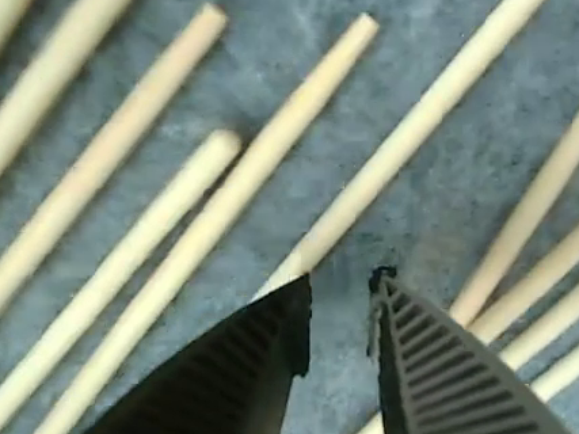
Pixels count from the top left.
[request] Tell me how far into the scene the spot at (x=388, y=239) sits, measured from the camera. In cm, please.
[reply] approximately 12.4 cm
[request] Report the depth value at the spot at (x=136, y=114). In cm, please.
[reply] approximately 10.0 cm
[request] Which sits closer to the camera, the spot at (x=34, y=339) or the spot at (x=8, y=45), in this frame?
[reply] the spot at (x=8, y=45)
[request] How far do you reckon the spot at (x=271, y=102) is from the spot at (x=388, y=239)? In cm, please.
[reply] approximately 3.9 cm
